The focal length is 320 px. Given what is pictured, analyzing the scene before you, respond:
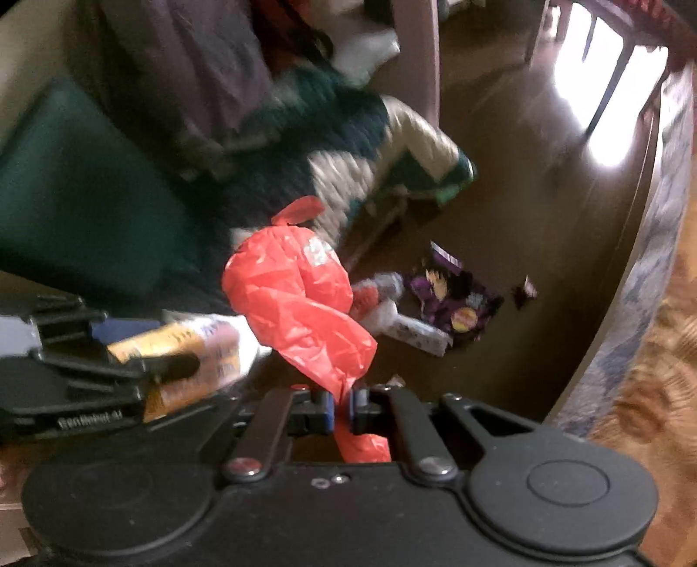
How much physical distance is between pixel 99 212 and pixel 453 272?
2.142 ft

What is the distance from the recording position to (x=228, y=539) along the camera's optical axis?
3.7 centimetres

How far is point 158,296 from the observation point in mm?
416

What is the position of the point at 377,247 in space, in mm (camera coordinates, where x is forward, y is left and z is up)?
(755, -84, 121)

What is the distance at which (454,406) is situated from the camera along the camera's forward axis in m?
0.083

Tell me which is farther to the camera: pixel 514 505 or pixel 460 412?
pixel 460 412

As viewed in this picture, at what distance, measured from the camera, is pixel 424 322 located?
2.228 feet

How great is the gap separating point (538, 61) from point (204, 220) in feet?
4.200

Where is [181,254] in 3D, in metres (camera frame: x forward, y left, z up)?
(0.420, 0.228, 0.064)

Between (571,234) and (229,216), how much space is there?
2.561 ft

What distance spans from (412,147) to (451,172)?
12.0 cm

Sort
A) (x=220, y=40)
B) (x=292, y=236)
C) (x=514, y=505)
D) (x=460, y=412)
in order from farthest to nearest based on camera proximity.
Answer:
(x=220, y=40) → (x=292, y=236) → (x=460, y=412) → (x=514, y=505)

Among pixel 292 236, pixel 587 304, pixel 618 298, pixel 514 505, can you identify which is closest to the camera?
pixel 514 505

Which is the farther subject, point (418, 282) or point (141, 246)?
point (418, 282)

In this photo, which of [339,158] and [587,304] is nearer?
[339,158]

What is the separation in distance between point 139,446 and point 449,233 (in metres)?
0.761

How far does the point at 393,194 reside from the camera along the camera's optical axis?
1.990ft

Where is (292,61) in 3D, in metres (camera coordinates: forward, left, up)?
(0.457, 0.087, 0.419)

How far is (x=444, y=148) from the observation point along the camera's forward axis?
49.6 centimetres

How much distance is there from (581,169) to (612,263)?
0.289 meters

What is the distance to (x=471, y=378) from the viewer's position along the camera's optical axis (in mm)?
644

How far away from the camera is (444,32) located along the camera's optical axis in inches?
35.82

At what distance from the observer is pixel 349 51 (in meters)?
0.554
